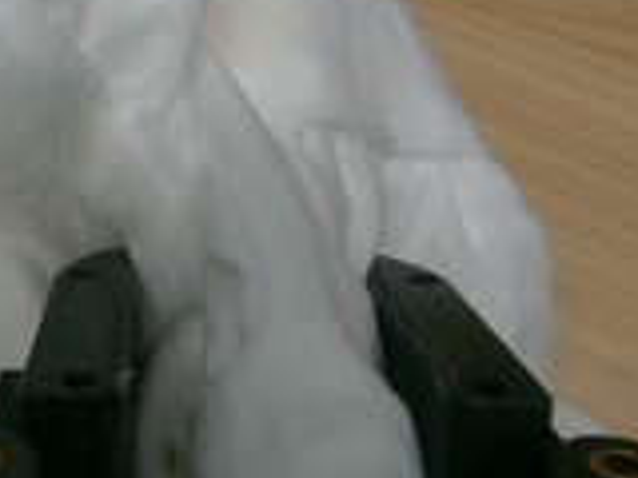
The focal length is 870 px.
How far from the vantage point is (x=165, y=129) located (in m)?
0.120

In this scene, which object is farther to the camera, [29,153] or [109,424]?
[29,153]

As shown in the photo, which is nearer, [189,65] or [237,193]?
[237,193]

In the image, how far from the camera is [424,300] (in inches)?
3.75

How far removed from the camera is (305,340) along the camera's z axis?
0.092 m

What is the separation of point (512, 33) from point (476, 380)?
10.4 cm

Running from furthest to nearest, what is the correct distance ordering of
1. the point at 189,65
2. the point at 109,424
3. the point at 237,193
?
1. the point at 189,65
2. the point at 237,193
3. the point at 109,424

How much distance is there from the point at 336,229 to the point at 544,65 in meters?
0.071

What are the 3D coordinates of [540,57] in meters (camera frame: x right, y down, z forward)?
(0.039, -0.032, 0.168)

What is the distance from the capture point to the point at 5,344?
0.326 ft

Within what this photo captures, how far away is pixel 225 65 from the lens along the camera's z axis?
5.30 inches

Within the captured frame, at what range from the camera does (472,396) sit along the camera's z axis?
3.07 inches

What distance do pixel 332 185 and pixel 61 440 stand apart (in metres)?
0.061

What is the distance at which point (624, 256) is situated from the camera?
0.152 meters

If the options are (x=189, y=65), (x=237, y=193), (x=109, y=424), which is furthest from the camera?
(x=189, y=65)

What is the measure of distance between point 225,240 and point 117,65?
0.147 feet

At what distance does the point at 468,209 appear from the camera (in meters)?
0.134

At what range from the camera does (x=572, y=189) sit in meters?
0.156

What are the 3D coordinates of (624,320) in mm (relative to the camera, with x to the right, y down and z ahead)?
(47, 13, 147)

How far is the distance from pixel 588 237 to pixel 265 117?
5.9cm

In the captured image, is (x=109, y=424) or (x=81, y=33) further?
(x=81, y=33)

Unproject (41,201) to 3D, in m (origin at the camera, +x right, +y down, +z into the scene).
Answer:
(-0.038, -0.005, 0.114)
